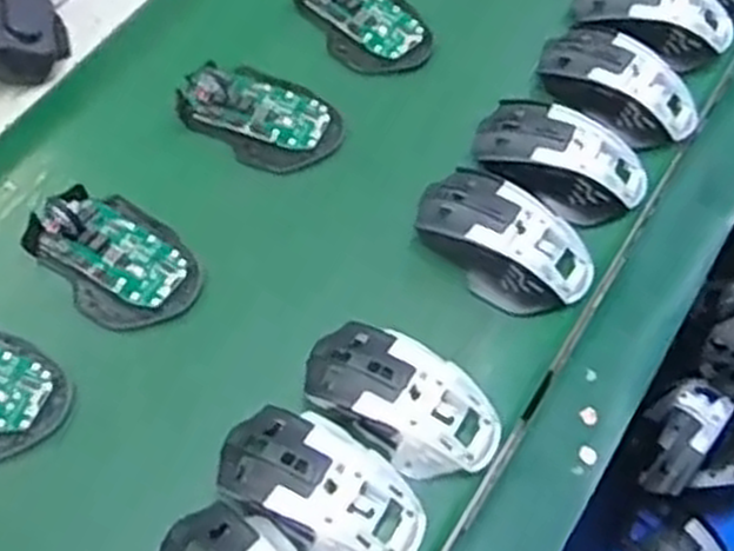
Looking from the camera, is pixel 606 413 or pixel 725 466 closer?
pixel 606 413

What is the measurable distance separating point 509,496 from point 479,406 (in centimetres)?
5.2

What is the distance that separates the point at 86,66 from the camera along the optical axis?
2.208 ft

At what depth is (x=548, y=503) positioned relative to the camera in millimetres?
514

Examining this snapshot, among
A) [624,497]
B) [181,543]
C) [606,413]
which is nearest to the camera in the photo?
[181,543]

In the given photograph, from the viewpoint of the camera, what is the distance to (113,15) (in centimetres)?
70.3

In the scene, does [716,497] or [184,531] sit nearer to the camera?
[184,531]

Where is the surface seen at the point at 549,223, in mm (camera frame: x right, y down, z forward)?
(115, -33, 574)

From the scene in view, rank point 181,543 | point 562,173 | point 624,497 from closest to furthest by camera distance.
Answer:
point 181,543 < point 562,173 < point 624,497

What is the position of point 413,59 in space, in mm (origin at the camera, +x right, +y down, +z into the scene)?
(34, -158, 674)

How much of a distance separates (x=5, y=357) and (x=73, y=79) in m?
0.225

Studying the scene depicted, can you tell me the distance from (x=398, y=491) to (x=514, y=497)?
0.224ft

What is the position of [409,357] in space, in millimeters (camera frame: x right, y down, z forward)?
(24, 46, 522)

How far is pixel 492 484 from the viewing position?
0.520 m

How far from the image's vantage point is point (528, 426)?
1.761 ft

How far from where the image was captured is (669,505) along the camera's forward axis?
72.1 cm

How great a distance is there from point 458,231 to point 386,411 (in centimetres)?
12.9

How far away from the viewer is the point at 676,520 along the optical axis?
2.342ft

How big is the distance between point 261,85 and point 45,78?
0.151 meters

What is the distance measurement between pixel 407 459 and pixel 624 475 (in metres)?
0.286

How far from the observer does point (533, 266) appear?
0.562 m

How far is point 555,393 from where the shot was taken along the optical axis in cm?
54.7

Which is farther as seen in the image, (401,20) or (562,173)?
(401,20)
